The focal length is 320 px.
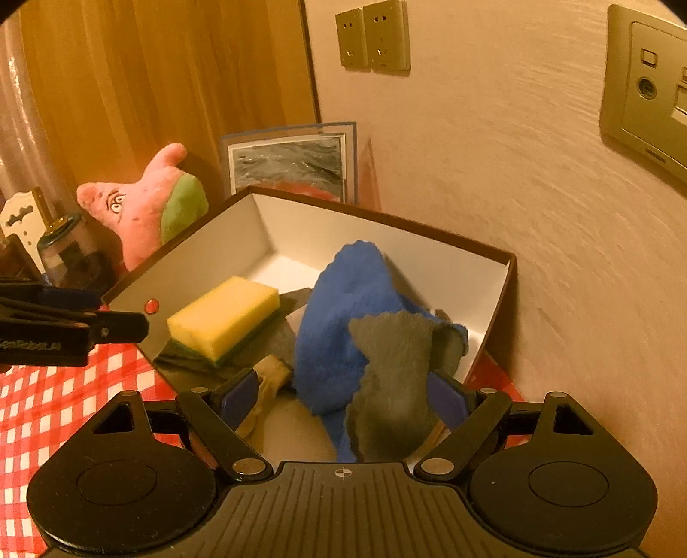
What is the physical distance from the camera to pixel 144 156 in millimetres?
446

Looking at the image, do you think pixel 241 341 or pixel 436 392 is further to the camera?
pixel 241 341

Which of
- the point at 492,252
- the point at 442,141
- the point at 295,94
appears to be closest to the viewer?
the point at 492,252

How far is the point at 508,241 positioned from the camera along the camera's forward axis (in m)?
0.245

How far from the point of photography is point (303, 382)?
0.278m

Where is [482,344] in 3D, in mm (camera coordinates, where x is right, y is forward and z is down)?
(95, 202, 31)

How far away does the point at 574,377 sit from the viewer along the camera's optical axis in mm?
207

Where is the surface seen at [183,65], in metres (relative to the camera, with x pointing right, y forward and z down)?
(-0.262, 0.377, -0.382)

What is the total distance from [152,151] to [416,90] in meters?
0.447

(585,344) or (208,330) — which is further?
(208,330)

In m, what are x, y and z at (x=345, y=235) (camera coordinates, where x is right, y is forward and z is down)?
(0.003, 0.355, -0.069)

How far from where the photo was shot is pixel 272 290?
1.127 feet

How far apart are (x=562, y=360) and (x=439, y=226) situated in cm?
19.5

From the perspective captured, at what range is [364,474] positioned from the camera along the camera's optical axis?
0.055 meters

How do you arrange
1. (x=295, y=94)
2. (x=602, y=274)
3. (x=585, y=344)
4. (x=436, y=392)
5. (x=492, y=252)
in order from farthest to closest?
(x=295, y=94), (x=492, y=252), (x=585, y=344), (x=602, y=274), (x=436, y=392)

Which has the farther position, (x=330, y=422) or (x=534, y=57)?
(x=330, y=422)

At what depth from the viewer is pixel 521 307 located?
0.254 metres

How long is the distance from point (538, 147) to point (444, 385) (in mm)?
181

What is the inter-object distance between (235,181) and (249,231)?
3.84 inches

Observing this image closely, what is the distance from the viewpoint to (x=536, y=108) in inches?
6.29

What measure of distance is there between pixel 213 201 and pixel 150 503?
604 mm

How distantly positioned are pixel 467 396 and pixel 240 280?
0.311 m

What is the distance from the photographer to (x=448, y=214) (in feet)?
1.040
